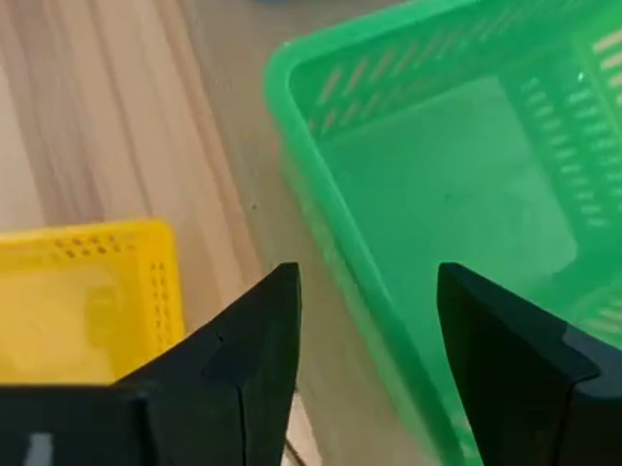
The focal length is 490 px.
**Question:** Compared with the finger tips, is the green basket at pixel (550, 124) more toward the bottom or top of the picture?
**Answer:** The green basket at pixel (550, 124) is closer to the top edge than the finger tips.

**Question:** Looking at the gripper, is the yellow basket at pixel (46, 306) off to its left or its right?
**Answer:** My answer: left.

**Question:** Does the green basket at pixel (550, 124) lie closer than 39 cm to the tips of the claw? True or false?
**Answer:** true

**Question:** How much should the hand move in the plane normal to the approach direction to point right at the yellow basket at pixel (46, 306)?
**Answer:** You'd move 15.5 cm left and 8.3 cm down.

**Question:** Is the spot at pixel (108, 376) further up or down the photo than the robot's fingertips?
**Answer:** The spot at pixel (108, 376) is further down in the photo.

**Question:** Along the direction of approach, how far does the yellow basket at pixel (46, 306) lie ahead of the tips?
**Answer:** Around 11.6 cm to go.

